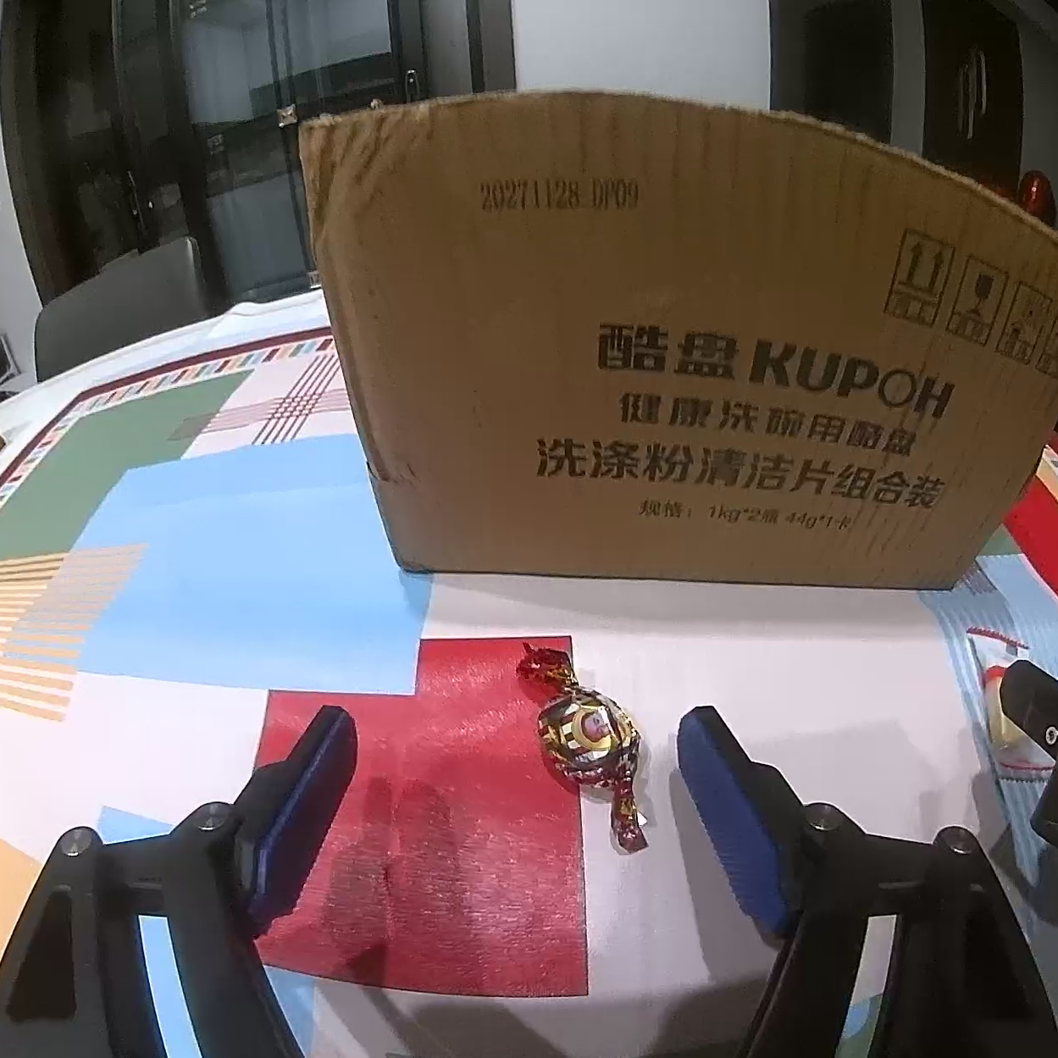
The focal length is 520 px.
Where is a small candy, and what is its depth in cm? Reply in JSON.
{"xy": [590, 739], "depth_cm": 12.5}
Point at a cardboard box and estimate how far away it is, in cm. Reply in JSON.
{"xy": [633, 334], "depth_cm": 10.9}
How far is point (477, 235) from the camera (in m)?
0.095
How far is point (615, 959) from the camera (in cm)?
9.9
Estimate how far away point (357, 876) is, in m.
0.116
